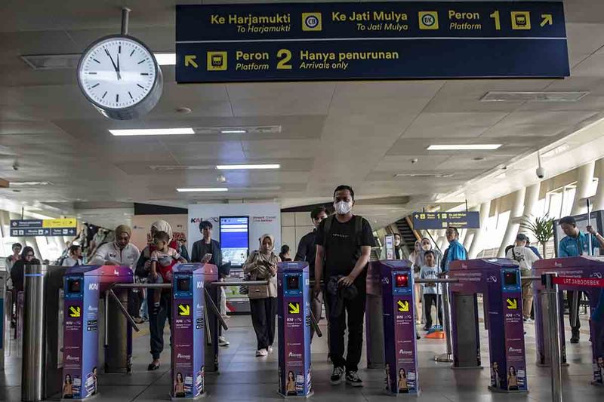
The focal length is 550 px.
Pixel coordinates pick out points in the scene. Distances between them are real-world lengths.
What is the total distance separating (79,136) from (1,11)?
14.3 ft

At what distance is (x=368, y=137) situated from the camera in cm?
939

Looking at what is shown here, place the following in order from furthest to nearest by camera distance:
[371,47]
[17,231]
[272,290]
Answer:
1. [17,231]
2. [272,290]
3. [371,47]

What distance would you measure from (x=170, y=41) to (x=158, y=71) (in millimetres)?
1294

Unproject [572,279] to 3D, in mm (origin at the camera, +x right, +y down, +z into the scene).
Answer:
(1816, 527, 3664)

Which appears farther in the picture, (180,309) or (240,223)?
(240,223)

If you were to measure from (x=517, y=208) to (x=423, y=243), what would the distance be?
39.4 feet

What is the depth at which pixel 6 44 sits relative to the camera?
530 centimetres

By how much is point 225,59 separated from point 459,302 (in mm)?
3269

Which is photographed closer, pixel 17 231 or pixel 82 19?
pixel 82 19

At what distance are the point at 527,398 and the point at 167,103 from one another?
5535 millimetres

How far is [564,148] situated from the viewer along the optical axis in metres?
13.8

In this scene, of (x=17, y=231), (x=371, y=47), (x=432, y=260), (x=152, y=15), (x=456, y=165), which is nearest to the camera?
(x=371, y=47)

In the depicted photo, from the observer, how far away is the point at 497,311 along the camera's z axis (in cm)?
446

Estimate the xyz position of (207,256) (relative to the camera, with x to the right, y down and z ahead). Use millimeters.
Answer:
(-1142, 673, 6582)

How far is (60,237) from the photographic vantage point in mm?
30328

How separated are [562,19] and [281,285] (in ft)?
9.94

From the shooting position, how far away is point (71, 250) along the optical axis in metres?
10.9

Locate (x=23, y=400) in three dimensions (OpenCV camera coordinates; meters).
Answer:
(-2.16, 1.55, 4.23)

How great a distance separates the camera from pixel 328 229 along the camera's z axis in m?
4.73

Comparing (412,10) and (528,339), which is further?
(528,339)

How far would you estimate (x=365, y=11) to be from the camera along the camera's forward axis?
162 inches

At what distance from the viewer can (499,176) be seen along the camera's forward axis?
1775 cm
